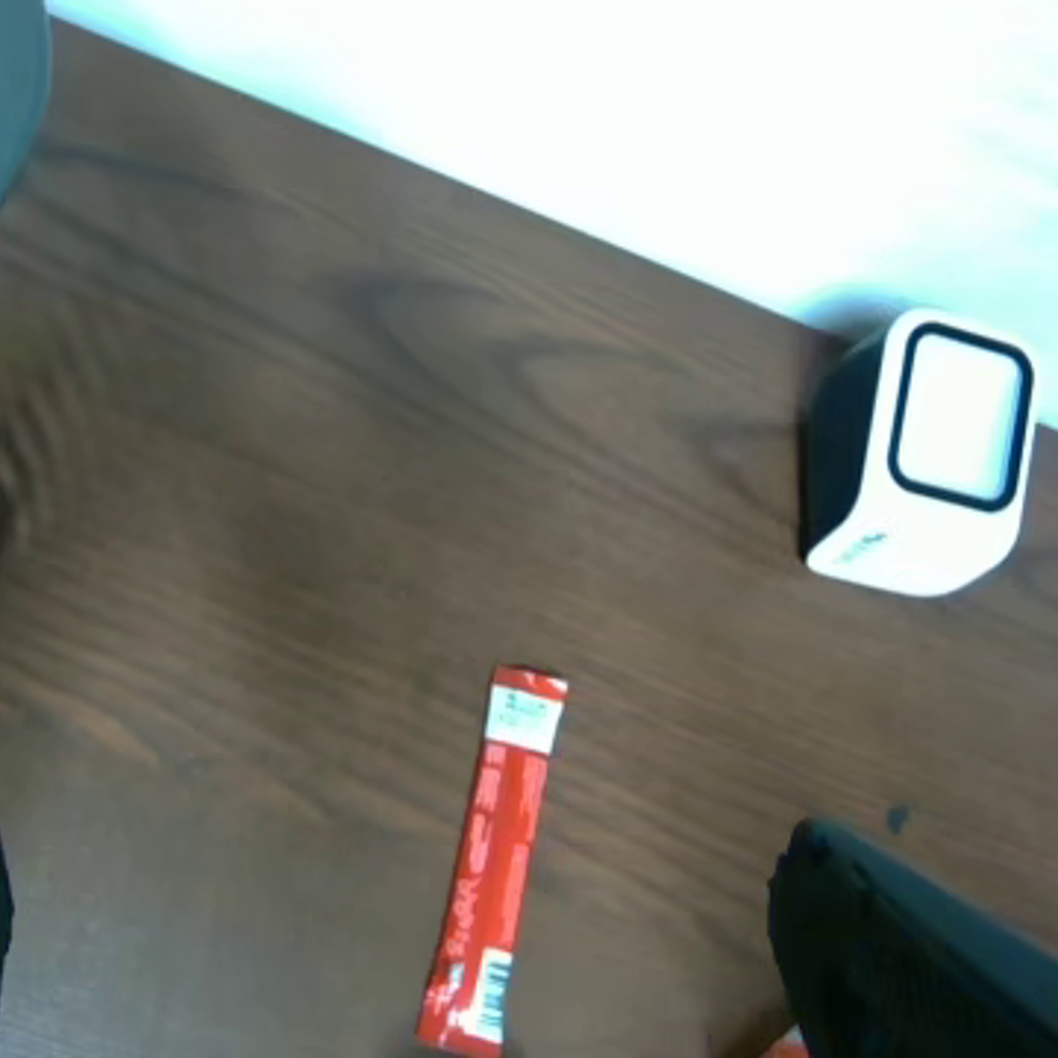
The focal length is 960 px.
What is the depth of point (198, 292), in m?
0.472
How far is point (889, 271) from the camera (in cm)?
51.4
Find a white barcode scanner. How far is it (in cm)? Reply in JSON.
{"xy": [921, 421], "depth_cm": 45.4}
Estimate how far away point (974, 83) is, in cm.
41.3
